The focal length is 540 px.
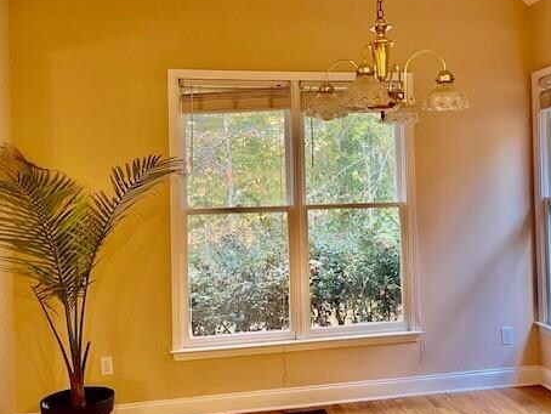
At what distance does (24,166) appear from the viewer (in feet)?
10.6

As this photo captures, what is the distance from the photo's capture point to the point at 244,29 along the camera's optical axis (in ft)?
11.3

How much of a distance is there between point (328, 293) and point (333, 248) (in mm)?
305

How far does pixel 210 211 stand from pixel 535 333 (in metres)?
2.45

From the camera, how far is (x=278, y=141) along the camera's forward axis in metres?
3.54

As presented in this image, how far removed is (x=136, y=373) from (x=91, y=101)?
1.70 m

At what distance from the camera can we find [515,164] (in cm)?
370

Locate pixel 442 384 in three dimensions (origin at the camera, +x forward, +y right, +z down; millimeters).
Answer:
(3702, 1151, 1218)

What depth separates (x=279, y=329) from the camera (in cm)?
362

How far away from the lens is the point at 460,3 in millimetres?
3626

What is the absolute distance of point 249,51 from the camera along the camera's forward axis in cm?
344

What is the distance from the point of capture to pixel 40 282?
116 inches

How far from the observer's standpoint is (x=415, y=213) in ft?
11.9

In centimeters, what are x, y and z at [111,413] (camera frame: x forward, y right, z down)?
(324, -94, 119)

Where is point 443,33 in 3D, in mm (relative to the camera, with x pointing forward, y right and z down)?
(3618, 1174, -1211)

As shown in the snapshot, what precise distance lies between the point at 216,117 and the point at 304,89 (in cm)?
60

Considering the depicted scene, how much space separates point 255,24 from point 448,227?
1893mm

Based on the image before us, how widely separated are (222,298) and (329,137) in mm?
1270
